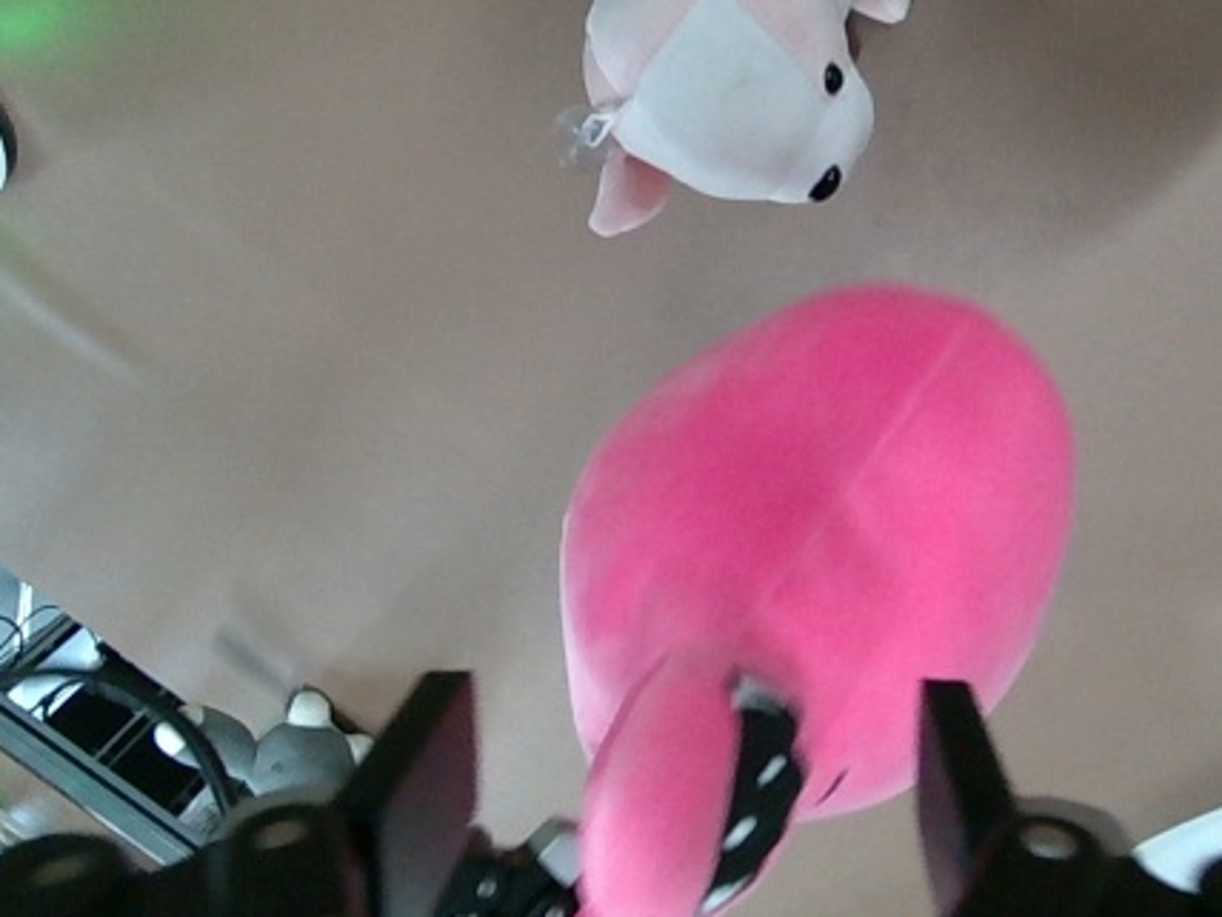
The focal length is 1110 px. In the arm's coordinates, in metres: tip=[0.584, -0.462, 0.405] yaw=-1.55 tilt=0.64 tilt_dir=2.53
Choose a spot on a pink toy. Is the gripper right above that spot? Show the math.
Pink toy: at (823, 521)
Where the gripper would land: (1110, 18)
Error right in the picture ~ -0.017 m
Error up in the picture ~ -0.040 m
Picture right, in the arm's axes = (cos(yaw), sin(yaw)) = (cos(-1.55), sin(-1.55)) = (0.021, -1.000)
Picture up, in the arm's axes = (-sin(yaw), cos(yaw)) = (1.000, 0.021)
Move = error right * picture right + error up * picture up = -0.017 * (0.021, -1.000) + (-0.040) * (1.000, 0.021) = (-0.040, 0.016) m
Goal = tip + move = (0.584, -0.462) + (-0.040, 0.016) = (0.544, -0.446) m
Length of the move = sqrt((-0.040)**2 + 0.016**2) = 0.043 m
Lined up (within 0.02 m)? 0.043 >= 0.02, so no
